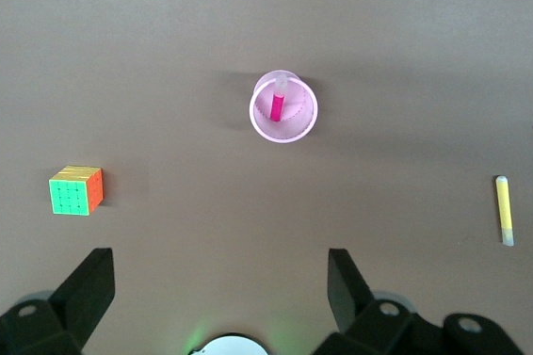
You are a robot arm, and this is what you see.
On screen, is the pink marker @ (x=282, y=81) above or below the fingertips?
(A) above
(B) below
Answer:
(A)
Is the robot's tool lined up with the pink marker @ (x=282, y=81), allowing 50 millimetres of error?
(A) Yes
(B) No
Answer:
(B)
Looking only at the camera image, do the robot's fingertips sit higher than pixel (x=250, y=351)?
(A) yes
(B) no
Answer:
(A)
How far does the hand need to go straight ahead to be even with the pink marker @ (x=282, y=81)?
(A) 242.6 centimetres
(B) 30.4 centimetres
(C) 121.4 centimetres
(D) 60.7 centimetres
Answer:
(B)
